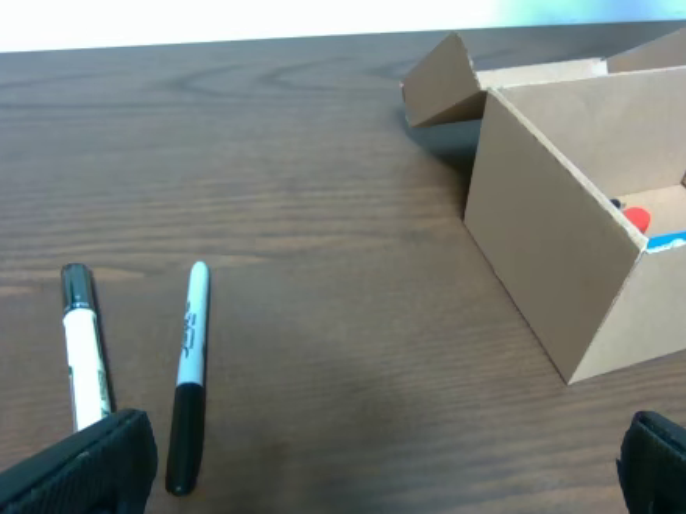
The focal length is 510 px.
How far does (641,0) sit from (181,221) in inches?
25.51

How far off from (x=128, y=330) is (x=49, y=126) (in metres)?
0.249

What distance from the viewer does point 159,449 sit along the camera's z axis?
237 millimetres

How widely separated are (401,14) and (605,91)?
13.84 inches

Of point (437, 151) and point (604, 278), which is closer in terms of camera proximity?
point (604, 278)

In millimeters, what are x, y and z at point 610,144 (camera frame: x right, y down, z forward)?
(182, -77, 331)

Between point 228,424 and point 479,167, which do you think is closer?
point 228,424

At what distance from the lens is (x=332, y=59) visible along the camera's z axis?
53.5 cm

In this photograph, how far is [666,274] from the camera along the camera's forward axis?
0.663 feet

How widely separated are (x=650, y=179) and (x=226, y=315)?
1.044ft

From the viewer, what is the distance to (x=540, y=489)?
0.217 meters

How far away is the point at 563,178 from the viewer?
0.222 metres

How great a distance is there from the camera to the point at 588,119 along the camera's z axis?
313 millimetres

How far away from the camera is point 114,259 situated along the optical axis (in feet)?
1.071

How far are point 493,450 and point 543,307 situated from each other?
0.261 ft

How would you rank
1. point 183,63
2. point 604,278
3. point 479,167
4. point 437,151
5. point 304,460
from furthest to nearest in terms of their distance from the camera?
point 183,63 > point 437,151 > point 479,167 > point 304,460 > point 604,278

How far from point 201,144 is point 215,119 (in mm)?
40

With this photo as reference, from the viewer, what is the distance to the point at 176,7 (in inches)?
21.49

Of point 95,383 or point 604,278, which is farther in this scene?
point 95,383

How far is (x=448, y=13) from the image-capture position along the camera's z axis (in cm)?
59.6

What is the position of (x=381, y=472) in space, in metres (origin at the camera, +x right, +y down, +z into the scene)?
(0.017, 0.097, 0.226)

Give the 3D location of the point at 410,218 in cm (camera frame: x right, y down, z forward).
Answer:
(4.8, -2.7, 35.1)

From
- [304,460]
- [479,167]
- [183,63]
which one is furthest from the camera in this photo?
[183,63]
